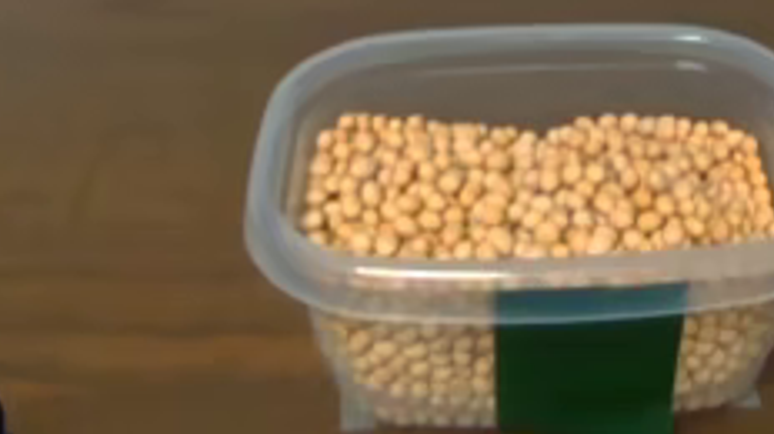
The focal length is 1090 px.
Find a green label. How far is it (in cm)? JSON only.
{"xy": [582, 372], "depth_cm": 27.6}
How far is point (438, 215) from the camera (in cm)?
29.7
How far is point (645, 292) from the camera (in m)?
0.26
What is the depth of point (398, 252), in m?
0.28
